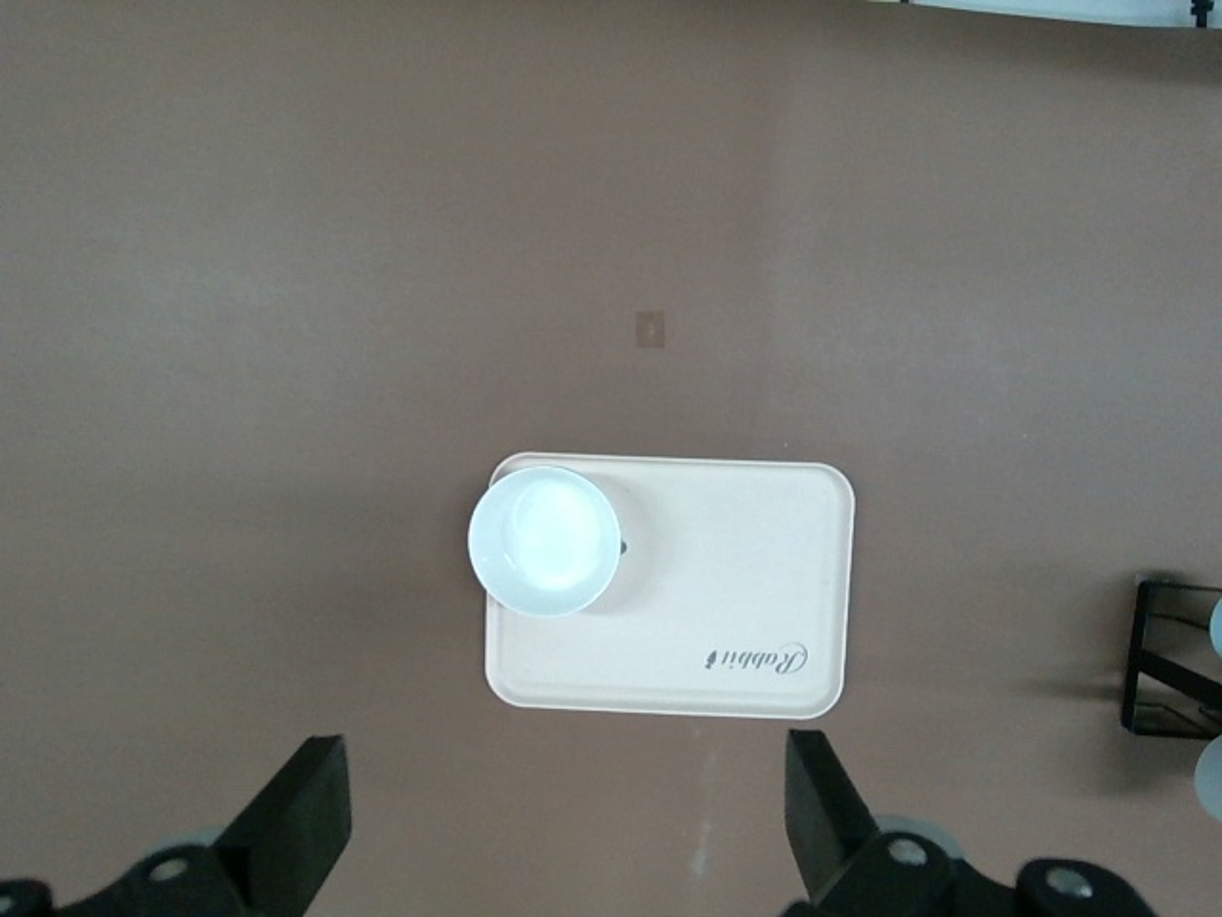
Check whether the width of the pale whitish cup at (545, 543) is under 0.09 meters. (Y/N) N
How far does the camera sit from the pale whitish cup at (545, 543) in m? ~0.614 meters
